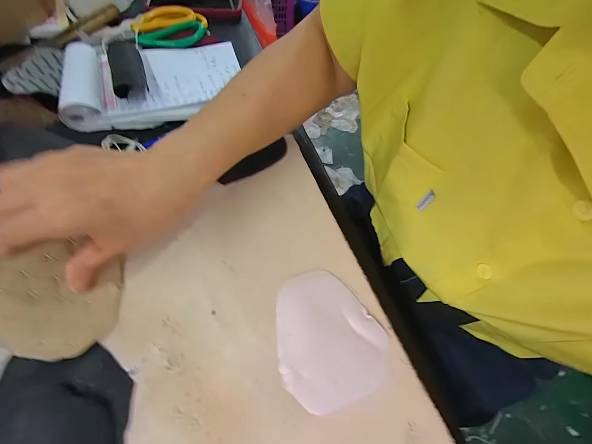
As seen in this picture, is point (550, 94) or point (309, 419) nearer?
point (550, 94)

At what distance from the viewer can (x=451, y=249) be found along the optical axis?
0.785 ft

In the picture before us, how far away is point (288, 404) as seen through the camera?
212 mm

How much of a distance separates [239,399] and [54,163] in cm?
21.2

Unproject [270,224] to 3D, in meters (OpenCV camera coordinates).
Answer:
(-0.026, 0.003, 0.281)

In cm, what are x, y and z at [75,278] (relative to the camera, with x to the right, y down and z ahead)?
(-17.1, 4.4, 22.0)

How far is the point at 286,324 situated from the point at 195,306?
0.077 metres

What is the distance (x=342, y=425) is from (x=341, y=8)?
12.87 inches

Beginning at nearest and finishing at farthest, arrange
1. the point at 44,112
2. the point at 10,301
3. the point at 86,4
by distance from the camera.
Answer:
the point at 10,301 < the point at 44,112 < the point at 86,4

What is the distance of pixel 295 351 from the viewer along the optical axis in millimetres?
223

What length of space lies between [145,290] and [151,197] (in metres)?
0.089

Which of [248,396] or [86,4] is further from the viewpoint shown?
[86,4]

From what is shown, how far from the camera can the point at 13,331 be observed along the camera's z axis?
0.206 m

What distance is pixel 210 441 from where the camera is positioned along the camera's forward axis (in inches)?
7.86

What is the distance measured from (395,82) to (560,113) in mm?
139

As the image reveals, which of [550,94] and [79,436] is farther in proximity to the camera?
[79,436]

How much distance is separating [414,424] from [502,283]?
0.408ft

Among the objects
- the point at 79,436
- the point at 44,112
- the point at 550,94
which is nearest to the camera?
the point at 550,94

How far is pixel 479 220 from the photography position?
215mm

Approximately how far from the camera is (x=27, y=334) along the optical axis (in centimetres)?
20.8

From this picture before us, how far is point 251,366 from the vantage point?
22.0cm

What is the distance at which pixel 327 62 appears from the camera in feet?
0.867

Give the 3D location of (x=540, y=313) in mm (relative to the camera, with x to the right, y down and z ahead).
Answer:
(176, 66, 203)
